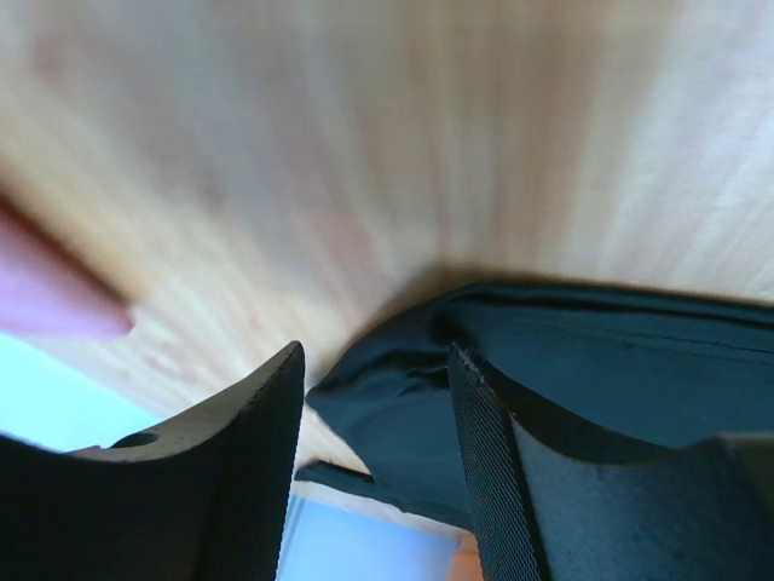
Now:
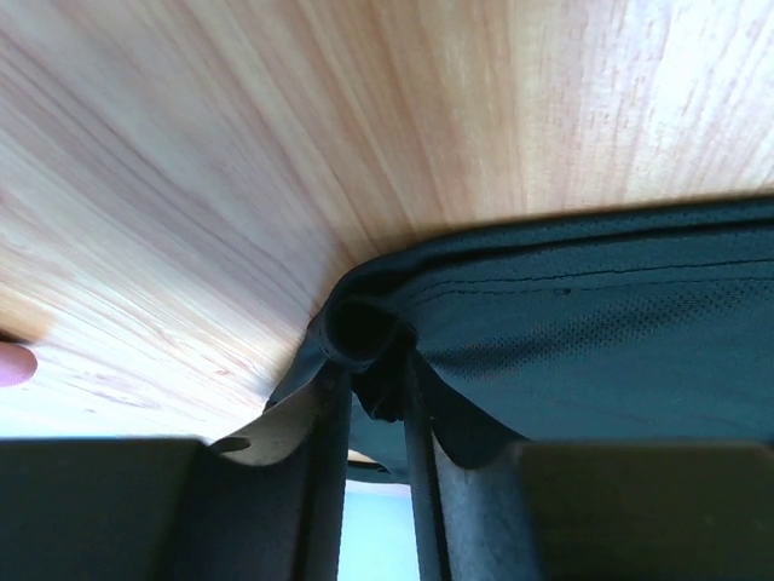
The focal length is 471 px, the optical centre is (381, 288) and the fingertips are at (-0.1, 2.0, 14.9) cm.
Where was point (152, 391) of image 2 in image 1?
[202, 365]
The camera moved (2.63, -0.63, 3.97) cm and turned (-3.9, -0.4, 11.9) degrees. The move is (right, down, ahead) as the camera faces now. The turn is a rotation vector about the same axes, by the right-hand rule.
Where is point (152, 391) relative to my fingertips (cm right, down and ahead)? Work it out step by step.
In image 1: (202, 365)
Lens distortion: small
Corrected for the turn = (202, 365) rotated by (3.9, 0.4, -11.9) degrees = (224, 367)
Disparity in x = 224 - 152 = 72 px
Pixels from centre = 224 - 381 = -157 px
Depth = (focal length * move right - pixels from centre * move ahead) / disparity = (471 * 2.63 - (-157) * 3.97) / 72 = (1238.73 - (-623.29)) / 72 = 1862.02 / 72 = 25.9 cm
Right of the camera: about -12.7 cm
Down from the camera: about 5.7 cm
Offset = (right, down, depth) - fingertips = (-12.7, 5.7, 25.9) - (-0.1, 2.0, 14.9) = (-12.6, 3.7, 11.0) cm
Would closing now pinch that exact spot? no
